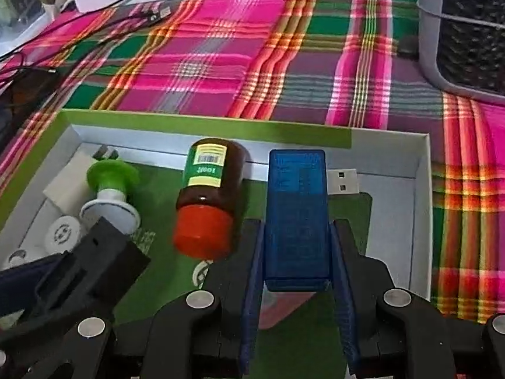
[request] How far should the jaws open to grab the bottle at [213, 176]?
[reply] 2.8 centimeters
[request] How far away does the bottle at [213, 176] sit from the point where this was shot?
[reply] 16.4 centimeters
